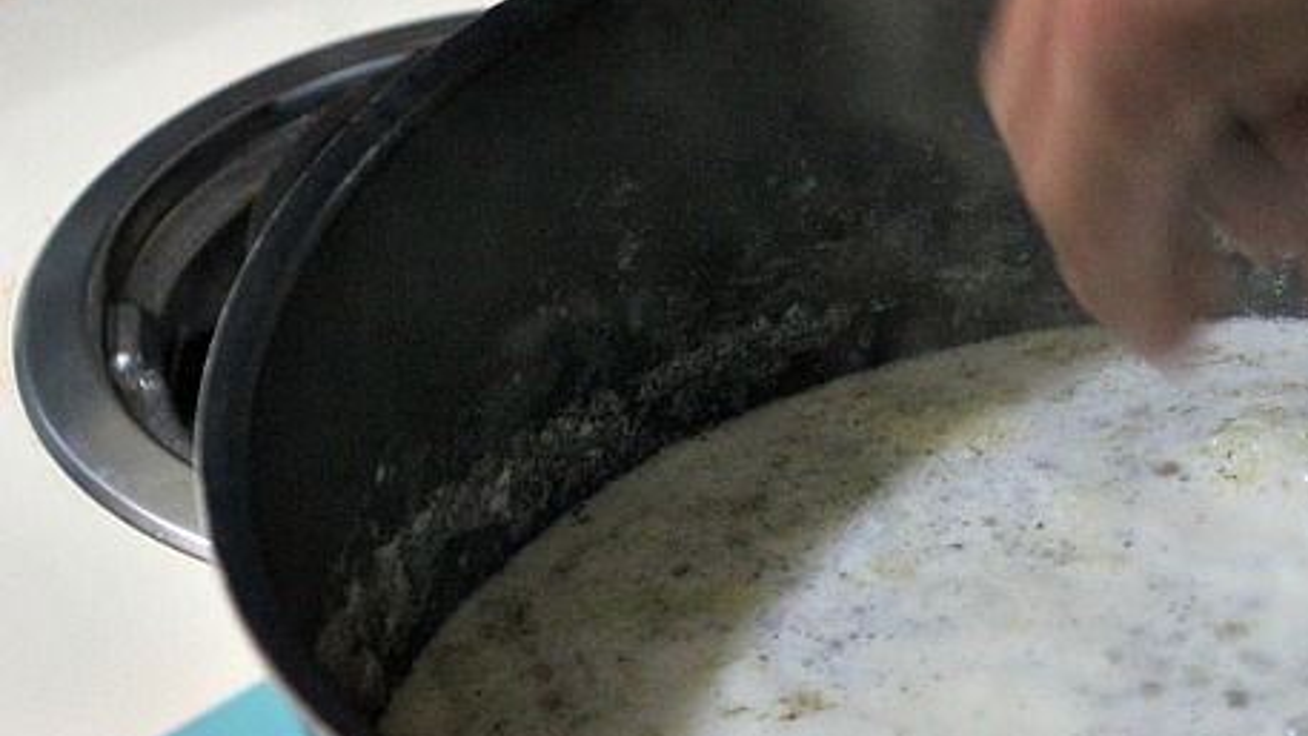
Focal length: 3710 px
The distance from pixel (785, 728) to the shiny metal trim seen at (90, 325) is 17.7 cm.
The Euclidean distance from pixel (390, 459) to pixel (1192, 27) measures 21.4 cm.
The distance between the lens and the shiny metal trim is 76.5 cm.
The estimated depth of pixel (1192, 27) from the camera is 55.3 cm.
